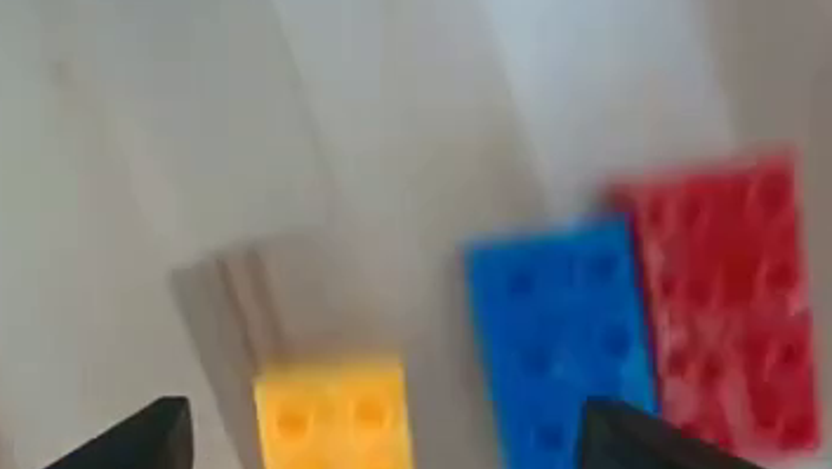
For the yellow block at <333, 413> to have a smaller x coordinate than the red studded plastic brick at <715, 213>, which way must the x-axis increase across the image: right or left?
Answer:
Right.
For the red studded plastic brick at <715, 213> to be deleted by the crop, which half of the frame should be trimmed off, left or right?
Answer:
Right.
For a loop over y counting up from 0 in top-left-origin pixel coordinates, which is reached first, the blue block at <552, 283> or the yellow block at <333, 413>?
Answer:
The blue block.
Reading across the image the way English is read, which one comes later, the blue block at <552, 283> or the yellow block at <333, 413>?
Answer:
The blue block.
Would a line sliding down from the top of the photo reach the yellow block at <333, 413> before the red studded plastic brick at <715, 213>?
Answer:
No.
